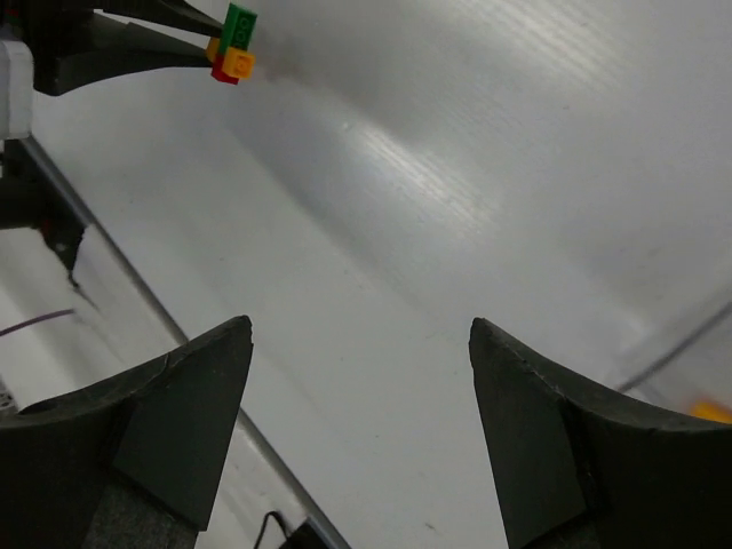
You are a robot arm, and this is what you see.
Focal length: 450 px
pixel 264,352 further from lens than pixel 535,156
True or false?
true

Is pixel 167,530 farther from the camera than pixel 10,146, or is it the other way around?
pixel 10,146

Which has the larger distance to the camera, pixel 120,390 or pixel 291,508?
pixel 291,508

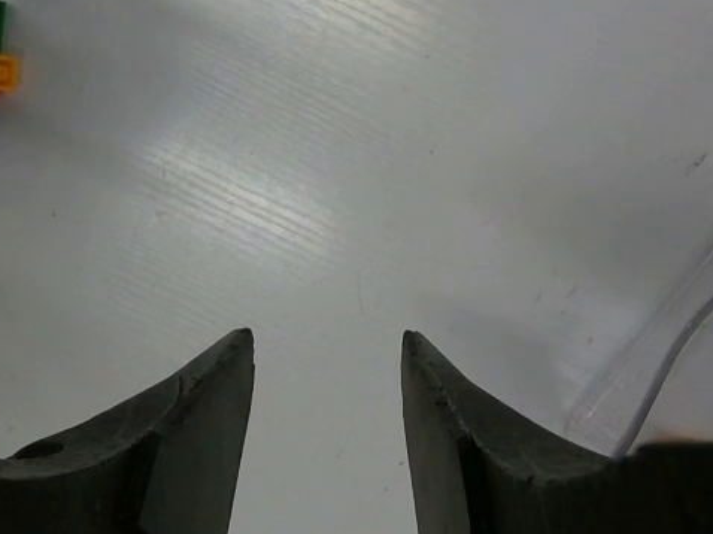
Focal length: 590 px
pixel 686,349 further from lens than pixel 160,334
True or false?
false

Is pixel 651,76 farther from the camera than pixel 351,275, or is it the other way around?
pixel 351,275

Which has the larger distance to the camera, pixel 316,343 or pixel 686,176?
pixel 316,343

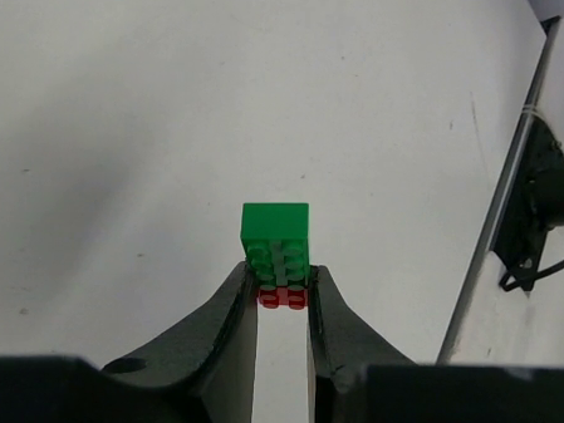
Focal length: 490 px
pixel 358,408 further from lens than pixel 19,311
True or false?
false

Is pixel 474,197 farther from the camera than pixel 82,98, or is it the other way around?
pixel 474,197

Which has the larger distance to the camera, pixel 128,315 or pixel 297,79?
pixel 297,79

